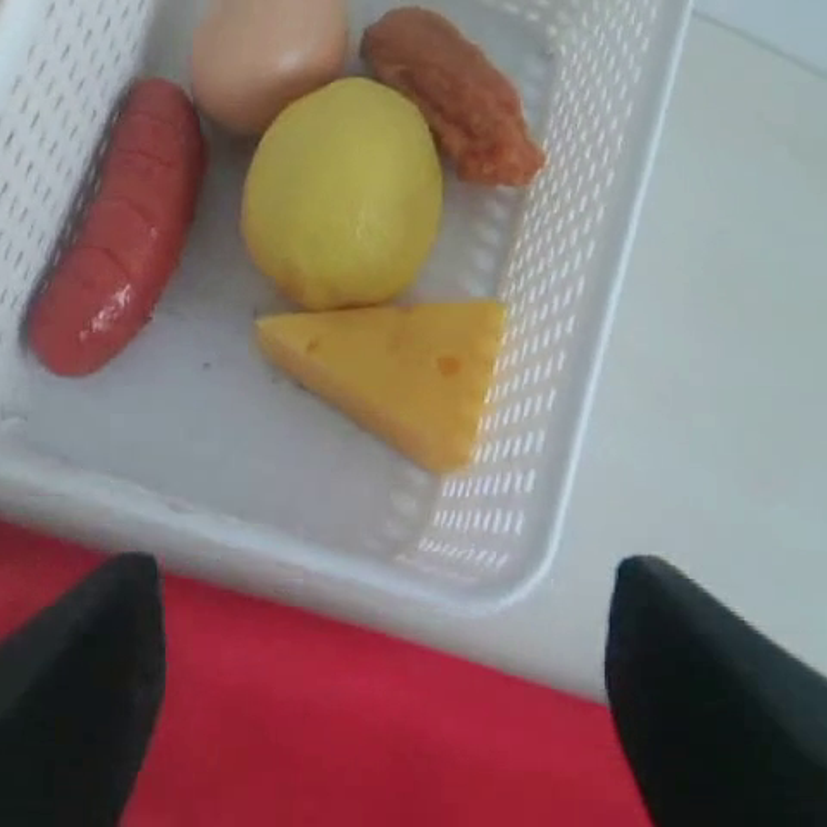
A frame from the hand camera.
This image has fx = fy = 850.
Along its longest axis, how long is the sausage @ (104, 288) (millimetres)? 90 mm.
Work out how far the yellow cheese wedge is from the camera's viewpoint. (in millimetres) 238 mm.
